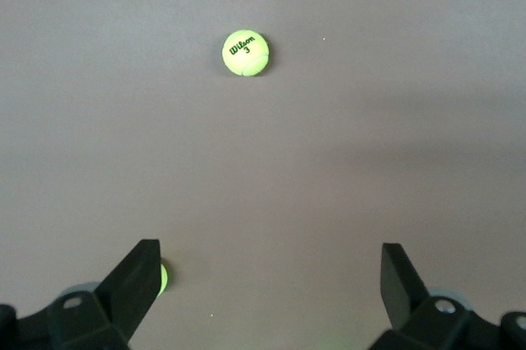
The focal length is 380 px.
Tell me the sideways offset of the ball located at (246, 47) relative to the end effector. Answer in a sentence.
The left/right displacement of the ball located at (246, 47) relative to the tool tip is 0.060 metres to the left.
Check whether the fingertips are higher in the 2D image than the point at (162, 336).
Yes.
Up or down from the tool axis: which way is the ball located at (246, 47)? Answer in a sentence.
In the gripper frame, the vertical direction toward the ball located at (246, 47) is up.
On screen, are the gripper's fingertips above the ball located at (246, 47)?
No.
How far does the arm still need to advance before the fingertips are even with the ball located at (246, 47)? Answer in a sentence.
To be level with the ball located at (246, 47), the gripper must still advance 0.386 metres.
